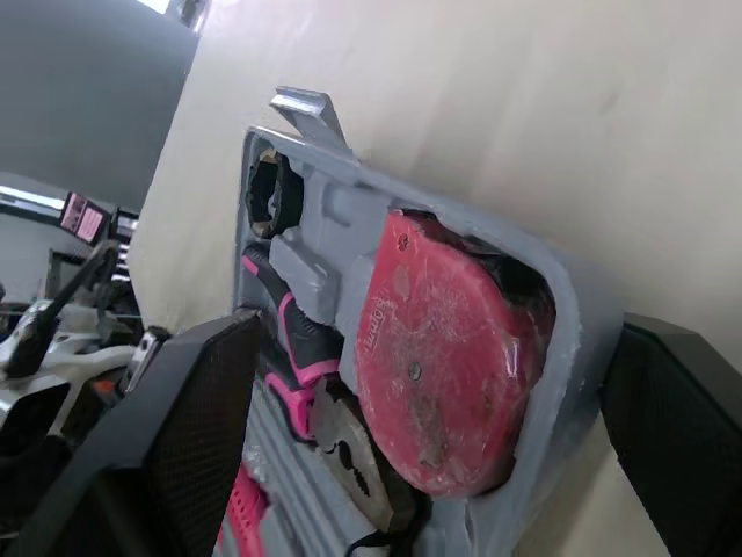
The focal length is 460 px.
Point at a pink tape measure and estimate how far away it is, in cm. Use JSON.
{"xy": [442, 349], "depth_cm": 9.9}
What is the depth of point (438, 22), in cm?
19.2
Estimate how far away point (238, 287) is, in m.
0.244
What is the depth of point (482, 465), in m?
0.084
